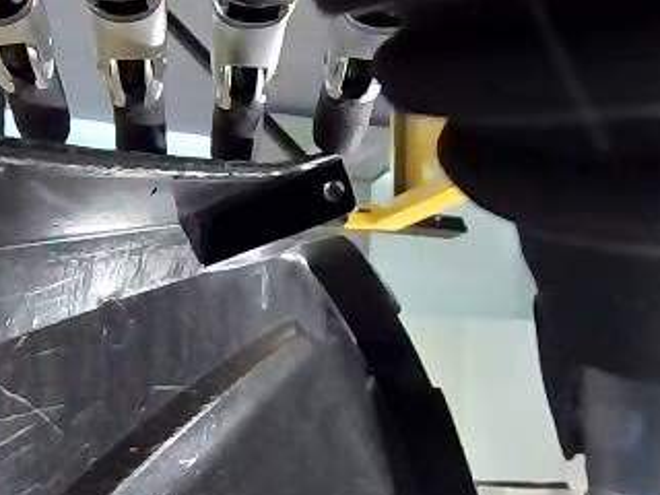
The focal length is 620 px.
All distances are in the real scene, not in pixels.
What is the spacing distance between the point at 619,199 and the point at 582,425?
0.163 feet

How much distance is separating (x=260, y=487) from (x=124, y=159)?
4.75 inches

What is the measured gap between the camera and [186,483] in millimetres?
181

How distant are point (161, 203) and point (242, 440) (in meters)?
0.081

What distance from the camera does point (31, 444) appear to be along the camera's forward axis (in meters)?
0.164

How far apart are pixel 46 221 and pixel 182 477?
0.320 ft

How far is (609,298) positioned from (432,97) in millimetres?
29

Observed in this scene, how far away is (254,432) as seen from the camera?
0.600 ft

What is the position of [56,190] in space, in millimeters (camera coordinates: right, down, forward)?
(-51, -10, 111)

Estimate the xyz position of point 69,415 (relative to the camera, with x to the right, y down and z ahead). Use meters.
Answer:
(-0.075, 0.049, 0.171)

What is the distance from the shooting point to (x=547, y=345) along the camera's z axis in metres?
0.092

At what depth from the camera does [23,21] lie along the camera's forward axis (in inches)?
4.86

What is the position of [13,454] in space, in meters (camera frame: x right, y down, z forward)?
(-0.087, 0.057, 0.160)

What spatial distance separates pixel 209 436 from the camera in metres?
0.175

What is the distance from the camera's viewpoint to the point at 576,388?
91mm

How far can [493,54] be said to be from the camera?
0.206 ft

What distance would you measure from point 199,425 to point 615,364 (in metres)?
0.122

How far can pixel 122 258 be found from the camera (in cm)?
14.8
